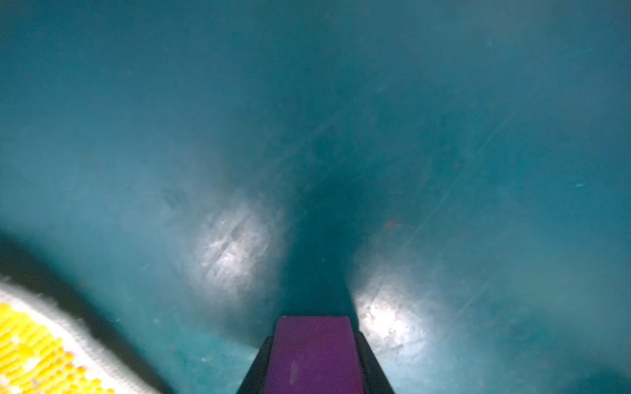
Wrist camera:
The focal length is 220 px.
**Question:** The small dark purple matte brick near (314, 354) from the dark green desk near (444, 137), distance?
[A] 19 mm [B] 81 mm [C] 39 mm
**Answer:** [B]

**Question:** Please tell me the depth of the dark green desk near (444, 137) as seen from the camera.
[A] 110 mm [B] 73 mm
**Answer:** [B]

**Question:** Depth of the point at (253, 210) from the viewer?
[A] 126 mm [B] 81 mm
**Answer:** [B]

**Question:** Depth order question: does the point at (95, 312) come after the point at (565, 39) going away from the camera?
[A] No [B] Yes
**Answer:** [B]

**Question:** Can you tell how far the point at (312, 359) is from the camera?
[A] 73 mm [B] 274 mm [C] 176 mm [D] 113 mm
**Answer:** [A]

**Question:** In three-dimensional space, how far apart are the point at (439, 120) and the point at (477, 375)?
[A] 200 mm [B] 54 mm [C] 104 mm [D] 28 mm
**Answer:** [C]

**Question:** Ranking the point at (477, 375) and the point at (439, 120) by distance from the camera, which comes out farther?
[A] the point at (439, 120) [B] the point at (477, 375)
**Answer:** [B]

